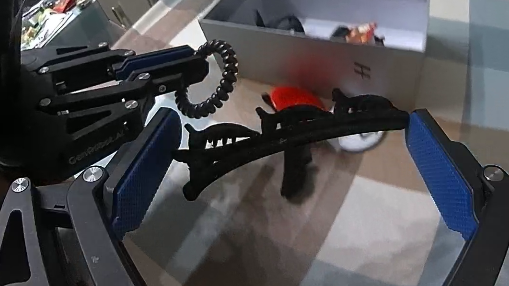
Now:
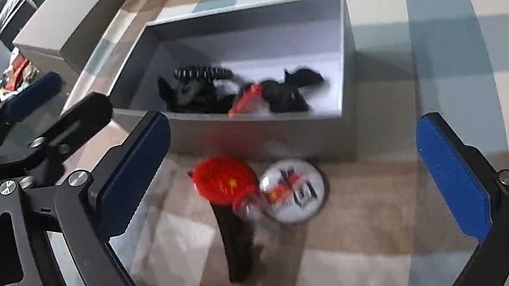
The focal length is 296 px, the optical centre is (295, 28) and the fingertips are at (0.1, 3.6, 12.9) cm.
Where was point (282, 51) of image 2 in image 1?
[365, 17]
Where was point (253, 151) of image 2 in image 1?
[330, 82]
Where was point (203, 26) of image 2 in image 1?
out of view
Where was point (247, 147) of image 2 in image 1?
[327, 77]
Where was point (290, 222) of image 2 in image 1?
[349, 149]
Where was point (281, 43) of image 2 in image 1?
[367, 11]
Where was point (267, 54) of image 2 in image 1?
[351, 18]
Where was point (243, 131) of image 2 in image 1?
[333, 55]
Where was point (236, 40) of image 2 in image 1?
out of view
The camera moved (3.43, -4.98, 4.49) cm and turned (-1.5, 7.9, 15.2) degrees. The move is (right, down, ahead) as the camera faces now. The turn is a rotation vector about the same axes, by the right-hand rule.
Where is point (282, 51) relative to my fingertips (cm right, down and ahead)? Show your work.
In image 1: (365, 17)
Lens distortion: small
Corrected for the turn = (365, 17) rotated by (1.5, -7.9, -15.2) degrees = (317, -3)
Disparity in y = -3 - 51 = -54 px
Pixels from centre = -3 - 28 = -31 px
Depth = (focal length × move down - pixels from centre × move ahead) / disparity = (296 × (-4.98) - (-31) × 4.49) / (-54) = (-1474.08 - (-139.19)) / (-54) = -1334.89 / (-54) = 24.7 cm
Right of the camera = (x - centre x) × depth / focal length = (282 - 295) × 24.7 / 296 = -1.1 cm
Down from the camera = (y - centre y) × depth / focal length = (51 - 28) × 24.7 / 296 = 1.9 cm
From the fingertips = (right, down, depth) - fingertips = (-1.1, 1.9, 24.7) - (0.1, 3.6, 12.9) = (-1.2, -1.7, 11.8) cm
Is that point where the fingertips would close? no
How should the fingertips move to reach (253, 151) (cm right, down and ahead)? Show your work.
In image 1: (330, 82)
Lens distortion: too large to triangulate
Depth by eye ≈ 18.1 cm
Right of the camera ≈ -2.7 cm
Down from the camera ≈ 8.0 cm
From the fingertips = (right, down, depth) - fingertips = (-2.7, 8.0, 18.1) - (0.1, 3.6, 12.9) = (-2.8, 4.4, 5.2) cm
Is that point where the fingertips would close? no
